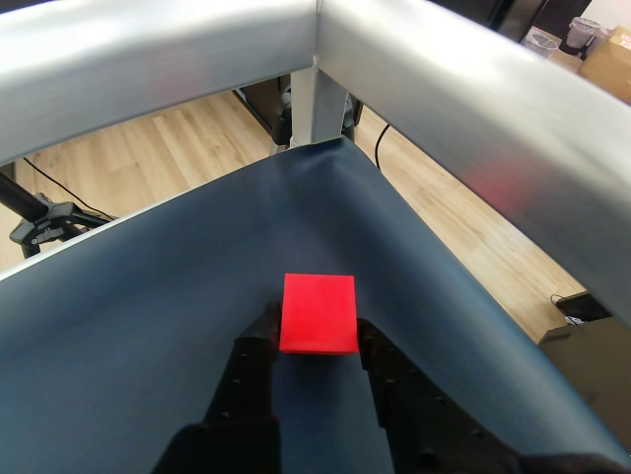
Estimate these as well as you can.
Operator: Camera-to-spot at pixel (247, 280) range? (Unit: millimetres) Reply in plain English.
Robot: The spot at pixel (247, 280) lies at roughly 166 mm from the camera.
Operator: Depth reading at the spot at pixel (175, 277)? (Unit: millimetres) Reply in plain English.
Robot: From where the picture was taken, the spot at pixel (175, 277) is about 165 mm away.
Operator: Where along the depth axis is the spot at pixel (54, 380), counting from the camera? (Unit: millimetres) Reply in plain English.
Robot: The spot at pixel (54, 380) appears at a camera distance of 136 mm.
